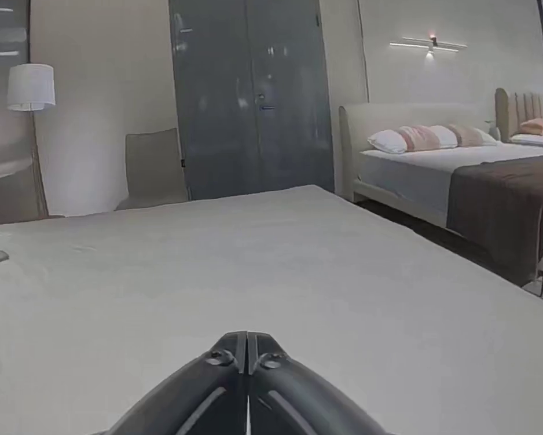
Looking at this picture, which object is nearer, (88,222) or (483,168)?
(88,222)

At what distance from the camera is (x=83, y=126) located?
8.338ft

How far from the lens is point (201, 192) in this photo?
2974mm

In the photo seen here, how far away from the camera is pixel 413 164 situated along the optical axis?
2.127 meters

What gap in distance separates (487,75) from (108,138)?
440.3cm

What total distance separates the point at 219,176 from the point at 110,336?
2.582m

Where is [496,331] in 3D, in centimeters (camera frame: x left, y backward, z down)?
(-33.0, -39.5, 17.2)

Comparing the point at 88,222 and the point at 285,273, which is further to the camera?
the point at 88,222

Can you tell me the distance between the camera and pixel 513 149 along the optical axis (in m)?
2.452

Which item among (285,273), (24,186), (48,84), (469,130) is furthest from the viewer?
(469,130)

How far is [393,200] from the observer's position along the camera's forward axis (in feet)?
7.912

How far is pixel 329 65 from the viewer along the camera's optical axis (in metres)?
2.940

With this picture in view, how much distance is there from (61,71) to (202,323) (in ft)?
9.728

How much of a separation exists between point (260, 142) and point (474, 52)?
2947mm

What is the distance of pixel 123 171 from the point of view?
2729 millimetres

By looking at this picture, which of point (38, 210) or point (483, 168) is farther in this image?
point (38, 210)

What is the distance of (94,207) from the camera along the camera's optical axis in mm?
2717

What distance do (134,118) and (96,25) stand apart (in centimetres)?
97.0

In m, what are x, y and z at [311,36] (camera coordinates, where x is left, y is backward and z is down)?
(-0.403, -2.828, -1.722)

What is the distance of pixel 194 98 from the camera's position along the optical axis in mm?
2748

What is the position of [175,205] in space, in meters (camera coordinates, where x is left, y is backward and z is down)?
(0.406, -1.348, -0.046)

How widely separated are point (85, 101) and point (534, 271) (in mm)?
3391

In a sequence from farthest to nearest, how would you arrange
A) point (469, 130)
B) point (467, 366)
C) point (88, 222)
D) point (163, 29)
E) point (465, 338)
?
point (469, 130) → point (163, 29) → point (88, 222) → point (465, 338) → point (467, 366)
